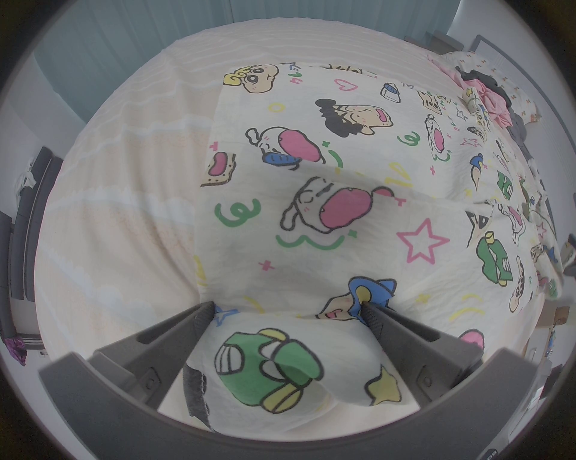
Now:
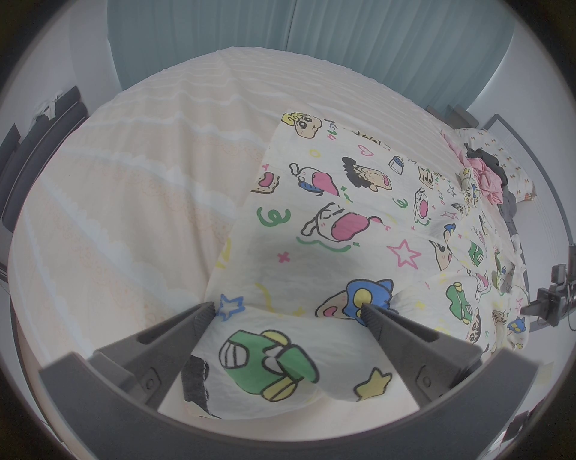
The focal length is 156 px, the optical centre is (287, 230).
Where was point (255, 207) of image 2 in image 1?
[212, 206]
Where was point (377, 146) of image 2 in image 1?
[359, 75]
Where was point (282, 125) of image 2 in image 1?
[226, 89]
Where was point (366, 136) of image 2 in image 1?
[341, 68]
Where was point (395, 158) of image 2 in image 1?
[386, 86]
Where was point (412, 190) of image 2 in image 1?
[420, 118]
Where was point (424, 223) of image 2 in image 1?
[444, 159]
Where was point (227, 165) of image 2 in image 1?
[175, 164]
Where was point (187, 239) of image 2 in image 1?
[157, 266]
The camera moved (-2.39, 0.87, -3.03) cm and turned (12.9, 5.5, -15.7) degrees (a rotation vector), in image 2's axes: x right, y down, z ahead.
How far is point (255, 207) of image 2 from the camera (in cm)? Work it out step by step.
In image 1: (212, 206)
Lens distortion: small
Without the rotation = (212, 206) rotated by (-12.9, -5.5, 15.7) degrees = (200, 219)
Disparity in x = 200 - 255 = -55 px
Pixels from centre = 200 - 287 = -87 px
Depth = (focal length · move right - pixels from centre · move ahead) / disparity = (156 · (-2.39) - (-87) · (-3.03)) / (-55) = (-372.84 - 263.61) / (-55) = -636.45 / (-55) = 11.6 cm
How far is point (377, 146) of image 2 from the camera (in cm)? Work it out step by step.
In image 1: (359, 75)
Lens distortion: too large to triangulate
Estimated depth ≈ 18.3 cm
